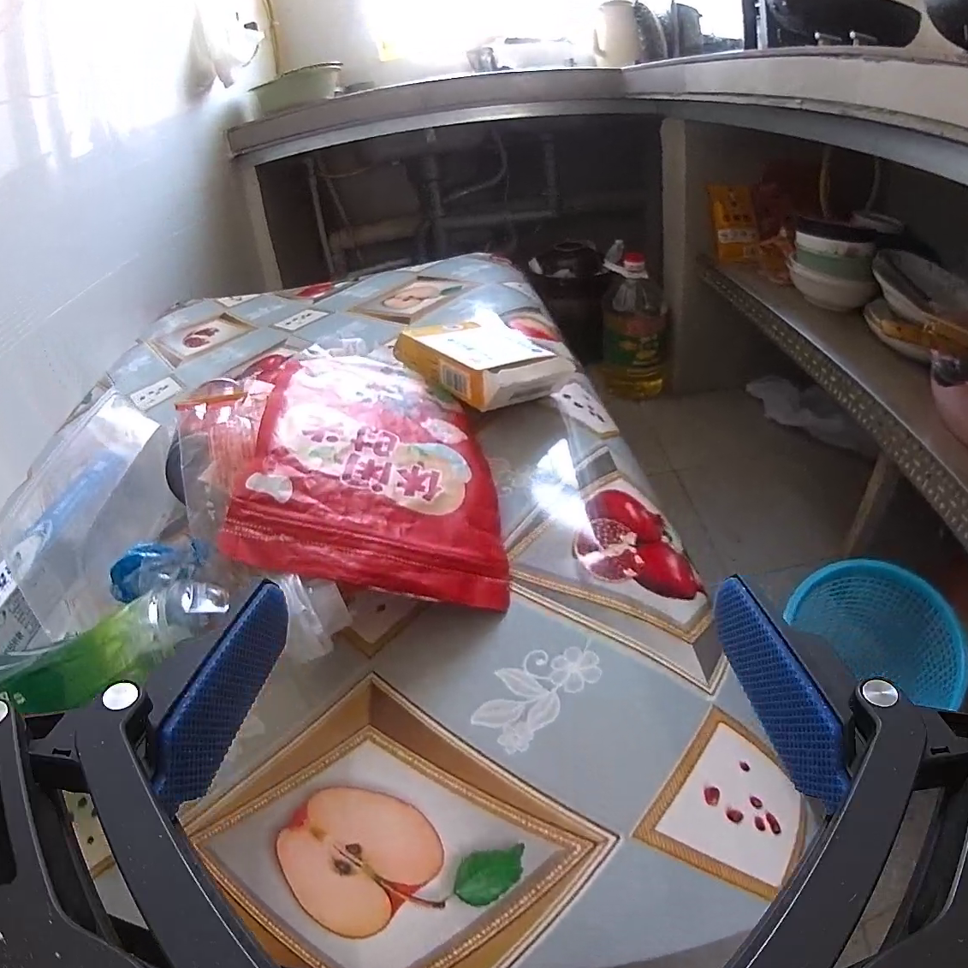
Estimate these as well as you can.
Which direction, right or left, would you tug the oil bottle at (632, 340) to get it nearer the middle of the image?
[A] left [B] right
[A] left
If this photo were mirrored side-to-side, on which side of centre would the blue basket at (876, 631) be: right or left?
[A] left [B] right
[A] left
